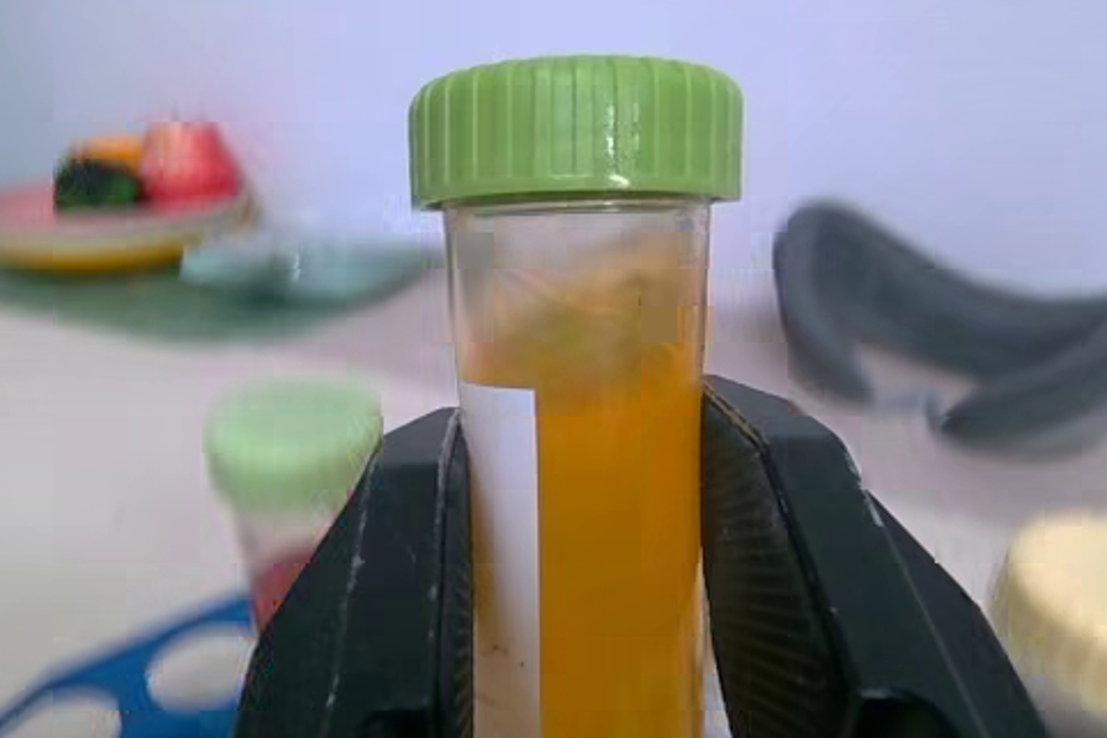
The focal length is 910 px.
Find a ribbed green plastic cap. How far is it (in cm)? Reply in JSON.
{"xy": [575, 129], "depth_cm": 7.8}
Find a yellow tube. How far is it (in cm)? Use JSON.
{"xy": [591, 589], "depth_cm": 8.5}
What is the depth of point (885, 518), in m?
0.069
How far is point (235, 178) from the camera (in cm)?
73.3
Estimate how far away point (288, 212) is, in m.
0.730
